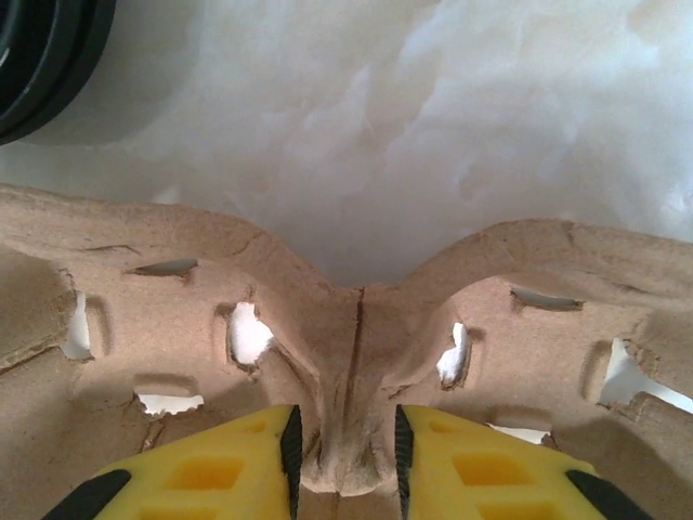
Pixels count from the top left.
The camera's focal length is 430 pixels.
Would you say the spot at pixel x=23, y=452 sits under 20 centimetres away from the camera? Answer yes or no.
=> yes
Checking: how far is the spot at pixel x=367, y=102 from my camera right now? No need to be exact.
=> 11 centimetres
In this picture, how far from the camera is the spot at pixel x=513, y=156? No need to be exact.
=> 11 centimetres
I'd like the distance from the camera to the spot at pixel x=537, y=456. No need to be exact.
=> 7 centimetres
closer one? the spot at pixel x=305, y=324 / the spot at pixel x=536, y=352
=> the spot at pixel x=305, y=324
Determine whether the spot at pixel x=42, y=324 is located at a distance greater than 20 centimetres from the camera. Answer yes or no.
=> no
